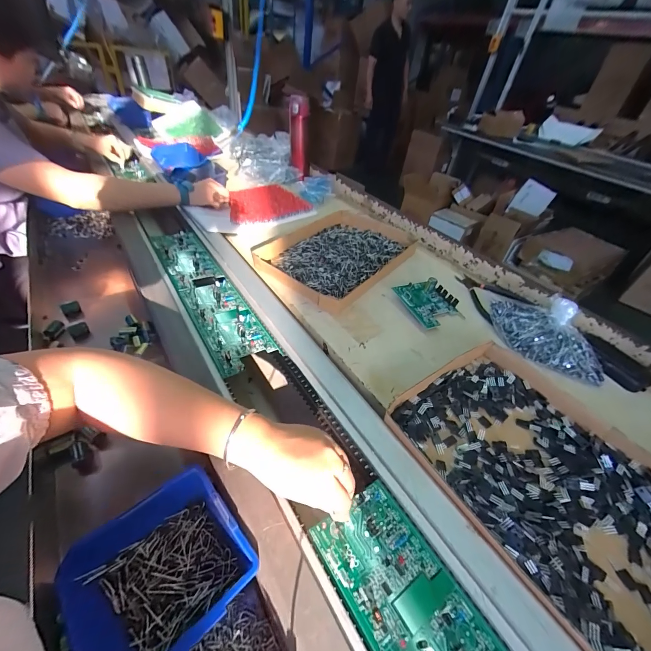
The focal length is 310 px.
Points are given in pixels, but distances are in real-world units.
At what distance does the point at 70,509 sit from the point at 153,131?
1.777 m

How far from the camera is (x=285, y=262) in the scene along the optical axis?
659 millimetres

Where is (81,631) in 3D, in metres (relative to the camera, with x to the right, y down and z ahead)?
(-0.192, 0.241, 0.243)

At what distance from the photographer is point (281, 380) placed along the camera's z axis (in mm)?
562

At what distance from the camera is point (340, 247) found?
0.683m

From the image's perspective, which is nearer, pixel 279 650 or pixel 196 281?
pixel 279 650

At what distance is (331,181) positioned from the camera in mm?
953

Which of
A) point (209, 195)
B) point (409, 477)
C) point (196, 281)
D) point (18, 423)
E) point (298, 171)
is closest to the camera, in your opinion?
point (18, 423)

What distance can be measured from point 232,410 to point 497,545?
0.285m

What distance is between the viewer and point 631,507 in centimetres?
33.9

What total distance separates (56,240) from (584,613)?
111.8 centimetres

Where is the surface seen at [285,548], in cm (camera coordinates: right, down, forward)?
(-3.6, 19.9, 27.5)

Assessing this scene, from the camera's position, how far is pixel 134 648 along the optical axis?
0.825 feet

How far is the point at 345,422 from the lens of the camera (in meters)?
0.386

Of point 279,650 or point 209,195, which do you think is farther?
point 209,195

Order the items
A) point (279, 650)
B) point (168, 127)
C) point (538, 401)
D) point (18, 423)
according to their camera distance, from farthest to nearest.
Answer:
point (168, 127) > point (538, 401) > point (279, 650) > point (18, 423)

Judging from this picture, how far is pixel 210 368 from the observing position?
424 mm

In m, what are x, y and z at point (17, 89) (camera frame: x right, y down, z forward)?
(-0.755, -0.579, 0.754)

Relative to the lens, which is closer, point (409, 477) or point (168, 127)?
point (409, 477)

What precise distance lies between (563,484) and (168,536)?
0.434m

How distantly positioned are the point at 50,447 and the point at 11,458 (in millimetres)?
164

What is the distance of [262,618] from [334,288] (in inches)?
17.98

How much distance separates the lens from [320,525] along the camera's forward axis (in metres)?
0.302
